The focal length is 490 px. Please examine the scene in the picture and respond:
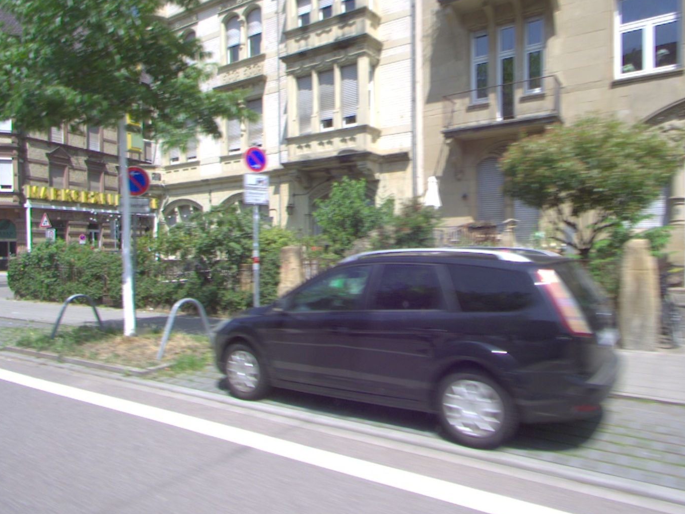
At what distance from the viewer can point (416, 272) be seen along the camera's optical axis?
4.34 meters

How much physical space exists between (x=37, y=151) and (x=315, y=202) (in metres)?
28.1

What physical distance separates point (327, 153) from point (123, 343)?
32.7 ft

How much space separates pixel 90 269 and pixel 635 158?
1442cm

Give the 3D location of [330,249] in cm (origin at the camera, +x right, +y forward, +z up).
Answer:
(-29, 1281, 19)

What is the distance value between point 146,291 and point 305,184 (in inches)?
257

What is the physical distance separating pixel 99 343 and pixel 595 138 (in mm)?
8605

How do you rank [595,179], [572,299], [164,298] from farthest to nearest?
[164,298] → [595,179] → [572,299]

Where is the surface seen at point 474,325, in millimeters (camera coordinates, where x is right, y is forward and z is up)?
(1043, 3810, -515)

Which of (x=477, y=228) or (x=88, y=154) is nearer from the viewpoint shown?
(x=477, y=228)

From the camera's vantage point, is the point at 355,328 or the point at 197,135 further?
the point at 197,135

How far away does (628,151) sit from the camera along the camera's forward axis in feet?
24.0

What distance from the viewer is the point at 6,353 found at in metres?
8.74

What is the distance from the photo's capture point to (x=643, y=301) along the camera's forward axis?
6.63m

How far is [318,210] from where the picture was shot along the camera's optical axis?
1836 centimetres

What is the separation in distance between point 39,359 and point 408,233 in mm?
6424

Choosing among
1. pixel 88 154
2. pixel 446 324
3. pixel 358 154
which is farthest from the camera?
pixel 88 154

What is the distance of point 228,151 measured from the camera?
68.9ft

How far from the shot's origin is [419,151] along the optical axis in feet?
50.5

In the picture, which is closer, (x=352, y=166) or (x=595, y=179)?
(x=595, y=179)

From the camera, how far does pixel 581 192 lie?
28.6ft

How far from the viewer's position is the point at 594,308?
3.70 metres

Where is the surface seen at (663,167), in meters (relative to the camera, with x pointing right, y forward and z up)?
(4.80, 6.98, 1.29)
